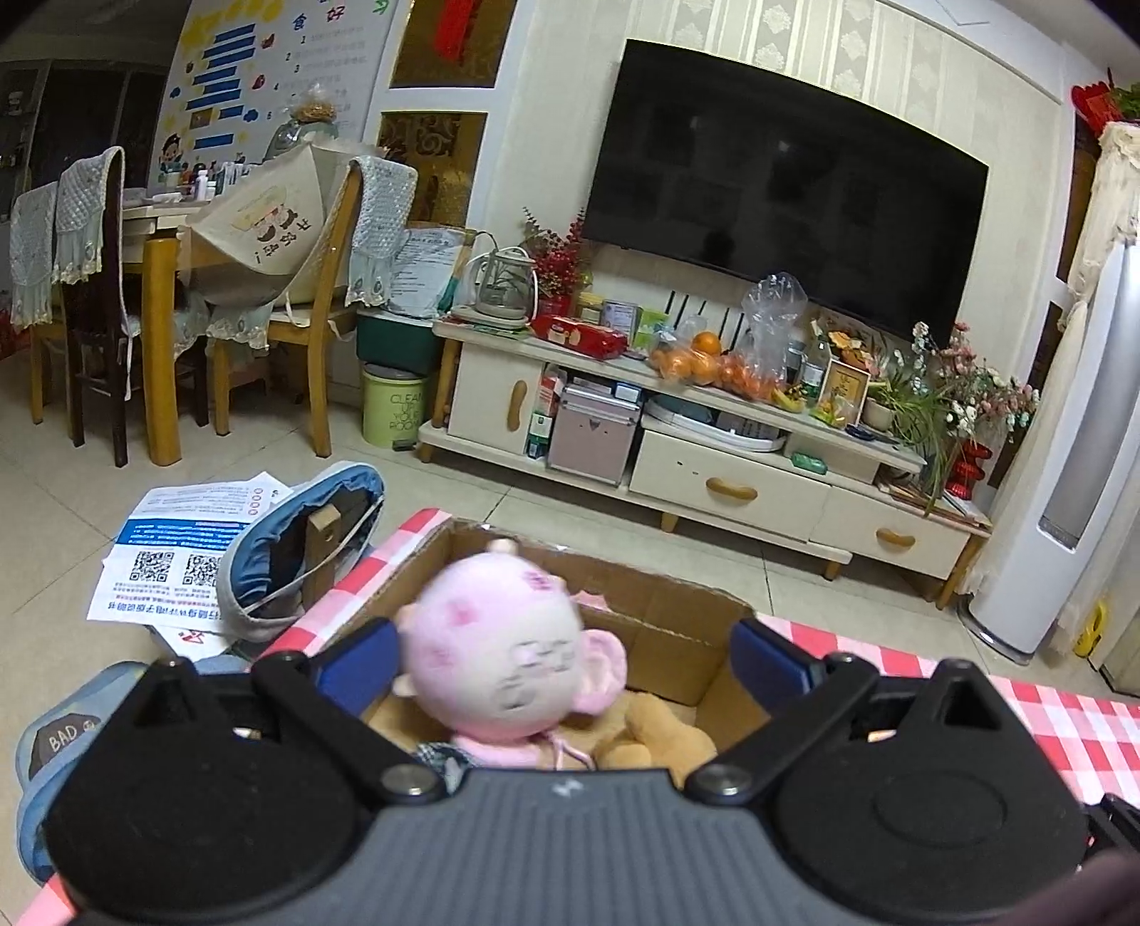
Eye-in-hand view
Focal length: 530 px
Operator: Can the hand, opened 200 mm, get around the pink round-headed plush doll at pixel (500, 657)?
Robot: Yes
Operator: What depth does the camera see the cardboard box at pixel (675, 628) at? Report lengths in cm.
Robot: It's 31.8 cm away.
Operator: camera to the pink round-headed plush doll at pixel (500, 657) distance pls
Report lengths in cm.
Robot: Approximately 23.7 cm.
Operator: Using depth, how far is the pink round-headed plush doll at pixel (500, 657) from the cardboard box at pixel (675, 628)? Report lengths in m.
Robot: Somewhere around 0.127 m.
